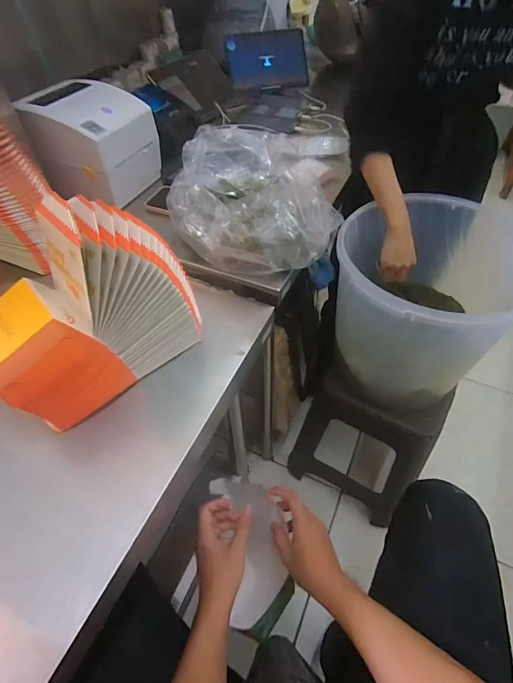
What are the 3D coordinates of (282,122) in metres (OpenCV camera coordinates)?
(0.075, -0.635, 1.060)

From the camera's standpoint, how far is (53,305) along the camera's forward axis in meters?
0.404

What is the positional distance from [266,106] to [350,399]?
2.797 ft

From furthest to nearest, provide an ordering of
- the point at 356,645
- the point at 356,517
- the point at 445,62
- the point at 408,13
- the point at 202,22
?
the point at 202,22 > the point at 356,517 > the point at 445,62 > the point at 408,13 > the point at 356,645

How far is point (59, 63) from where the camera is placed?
4.096ft

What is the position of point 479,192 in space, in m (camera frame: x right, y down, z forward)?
(0.509, -0.340, 0.842)

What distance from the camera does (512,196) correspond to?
2326mm

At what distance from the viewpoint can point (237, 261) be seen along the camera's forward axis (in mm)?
608

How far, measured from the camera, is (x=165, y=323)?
472mm

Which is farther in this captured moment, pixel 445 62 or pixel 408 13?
pixel 445 62

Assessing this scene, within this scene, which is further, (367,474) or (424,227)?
(367,474)

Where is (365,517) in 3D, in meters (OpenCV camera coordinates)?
(0.322, 0.523, 1.112)

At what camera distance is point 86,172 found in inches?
27.03

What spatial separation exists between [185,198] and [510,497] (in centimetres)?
124.8

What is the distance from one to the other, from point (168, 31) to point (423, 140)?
0.975m

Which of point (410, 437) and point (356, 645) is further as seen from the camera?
point (410, 437)

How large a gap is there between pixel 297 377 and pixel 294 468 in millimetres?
366

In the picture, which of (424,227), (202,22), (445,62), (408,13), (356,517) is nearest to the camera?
(408,13)

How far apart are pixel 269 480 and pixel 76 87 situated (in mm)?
1107

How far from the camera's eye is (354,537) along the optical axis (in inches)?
43.04

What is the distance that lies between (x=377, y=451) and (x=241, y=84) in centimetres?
120.5

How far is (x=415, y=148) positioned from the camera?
2.346 ft

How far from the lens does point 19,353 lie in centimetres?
36.5
